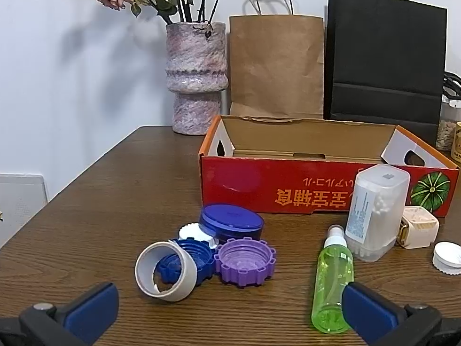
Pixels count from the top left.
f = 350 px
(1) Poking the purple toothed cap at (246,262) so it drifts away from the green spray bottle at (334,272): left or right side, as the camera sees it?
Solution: right
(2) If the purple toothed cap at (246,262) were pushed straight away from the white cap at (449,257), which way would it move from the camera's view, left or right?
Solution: left
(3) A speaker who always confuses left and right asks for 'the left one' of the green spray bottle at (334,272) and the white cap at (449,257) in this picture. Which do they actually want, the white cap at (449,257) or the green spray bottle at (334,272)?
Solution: the white cap
